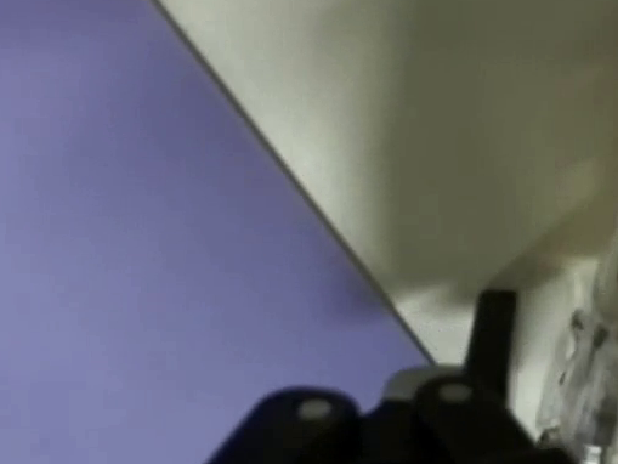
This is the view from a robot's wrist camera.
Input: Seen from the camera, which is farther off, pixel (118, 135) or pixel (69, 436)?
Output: pixel (69, 436)
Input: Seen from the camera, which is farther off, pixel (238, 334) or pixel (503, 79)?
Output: pixel (238, 334)
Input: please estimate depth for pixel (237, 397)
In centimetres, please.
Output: 17.9
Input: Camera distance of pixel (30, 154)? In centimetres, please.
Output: 16.3
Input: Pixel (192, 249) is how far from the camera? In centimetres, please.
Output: 16.8
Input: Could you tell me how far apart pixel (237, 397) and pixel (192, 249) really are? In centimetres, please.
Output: 3.2
